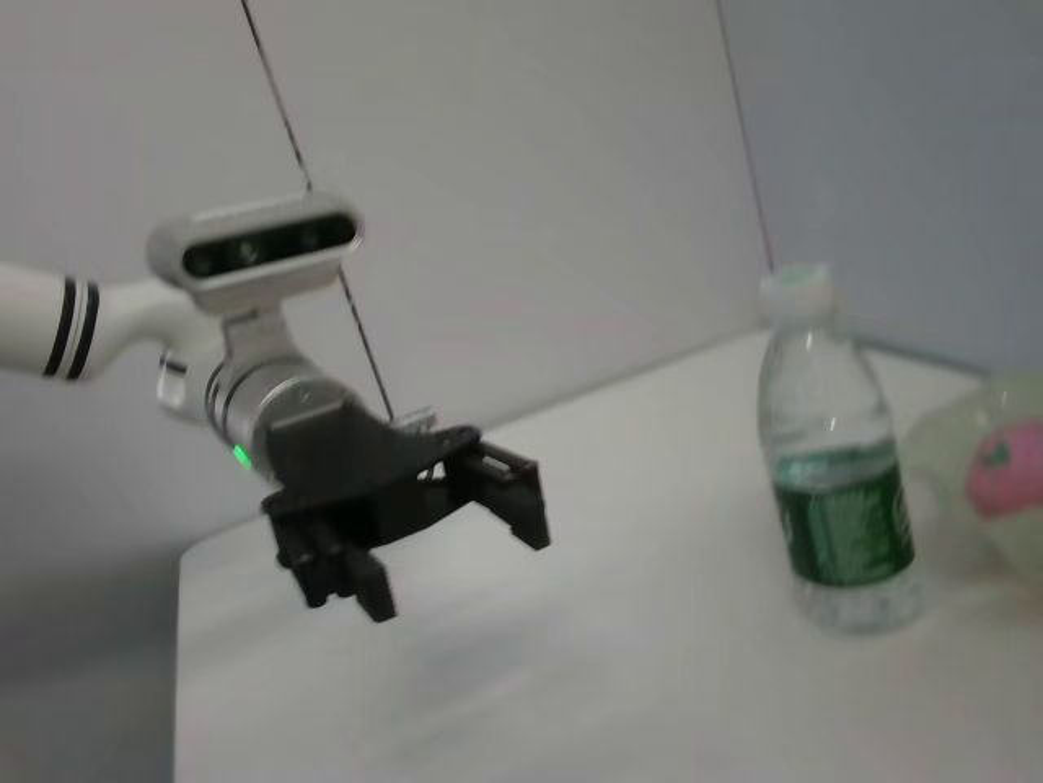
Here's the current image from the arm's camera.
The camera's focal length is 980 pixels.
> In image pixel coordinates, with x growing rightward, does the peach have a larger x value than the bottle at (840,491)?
yes
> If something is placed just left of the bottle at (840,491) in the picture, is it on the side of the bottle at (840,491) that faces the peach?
no
